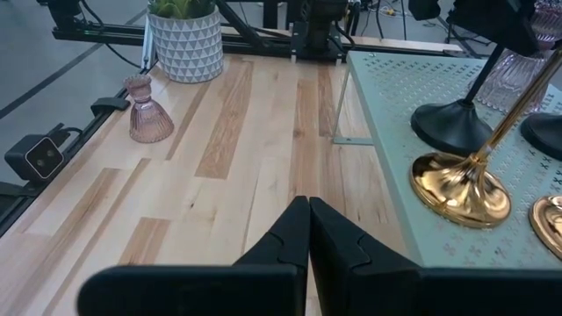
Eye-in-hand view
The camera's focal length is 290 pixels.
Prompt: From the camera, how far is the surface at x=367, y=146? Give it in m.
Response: 0.468 metres.

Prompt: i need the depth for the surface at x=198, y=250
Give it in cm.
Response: 32.1 centimetres.

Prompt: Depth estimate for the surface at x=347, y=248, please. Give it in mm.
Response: 65 millimetres.

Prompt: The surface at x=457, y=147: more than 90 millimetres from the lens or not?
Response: Yes.

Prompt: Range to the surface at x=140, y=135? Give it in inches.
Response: 17.3 inches.

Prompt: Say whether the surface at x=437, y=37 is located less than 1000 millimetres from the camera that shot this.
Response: No.

